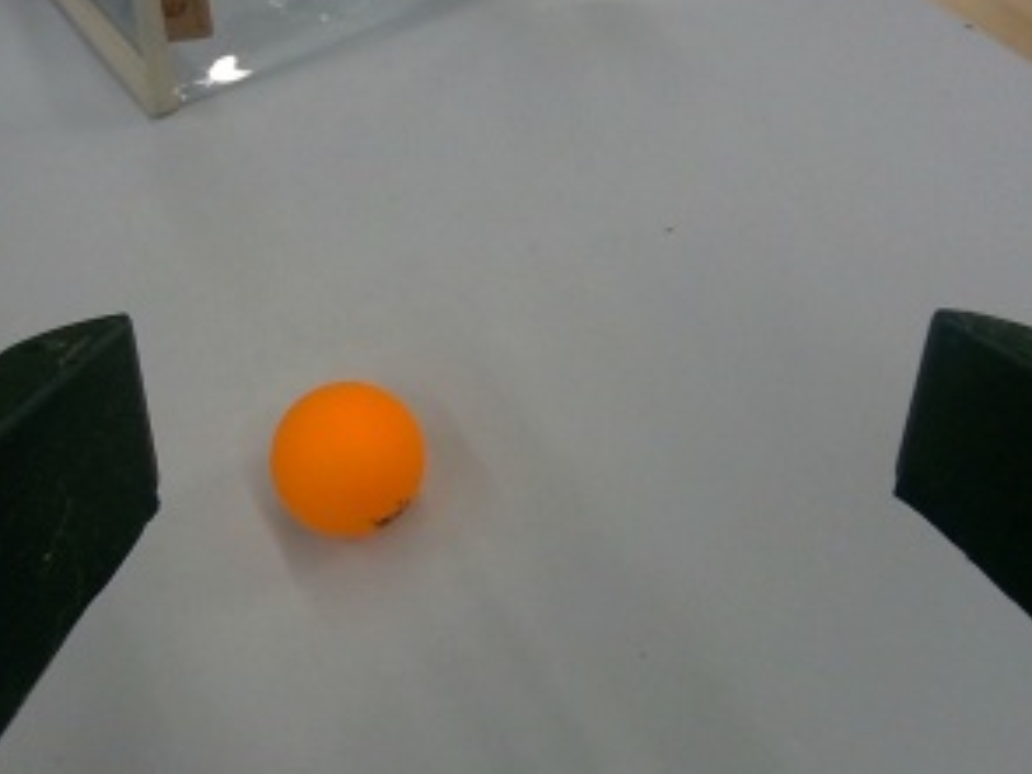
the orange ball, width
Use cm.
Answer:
Approx. 3.8 cm.
